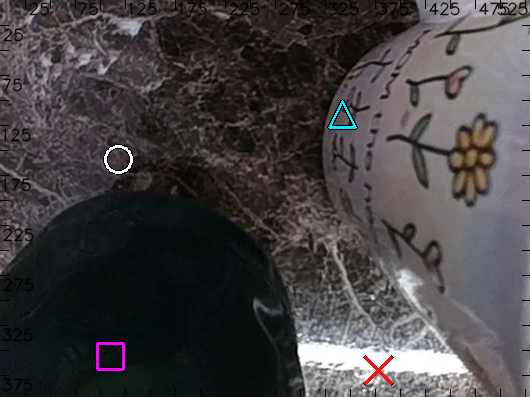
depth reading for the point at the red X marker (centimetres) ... 17
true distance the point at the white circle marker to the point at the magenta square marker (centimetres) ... 10
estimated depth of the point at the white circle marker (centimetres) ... 15
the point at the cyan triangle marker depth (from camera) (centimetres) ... 12
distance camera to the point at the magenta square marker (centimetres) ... 6
